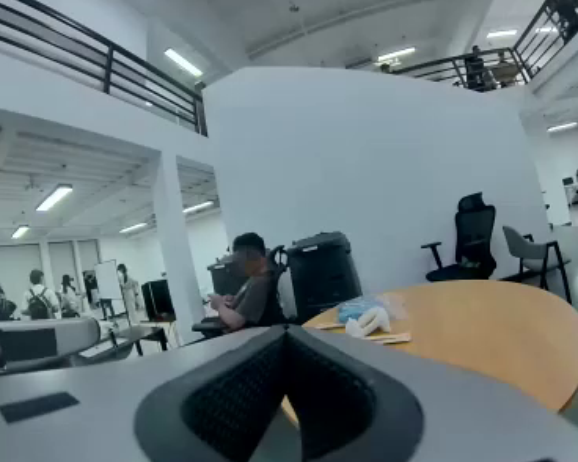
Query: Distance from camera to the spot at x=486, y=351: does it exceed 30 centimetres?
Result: Yes
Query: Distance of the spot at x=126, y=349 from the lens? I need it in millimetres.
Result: 1609 millimetres
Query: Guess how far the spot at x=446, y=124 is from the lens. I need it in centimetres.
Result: 219 centimetres
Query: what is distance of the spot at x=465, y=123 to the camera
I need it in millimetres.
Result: 2135 millimetres
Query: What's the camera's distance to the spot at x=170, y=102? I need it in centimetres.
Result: 266 centimetres
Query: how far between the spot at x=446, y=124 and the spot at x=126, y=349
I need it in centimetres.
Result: 378 centimetres
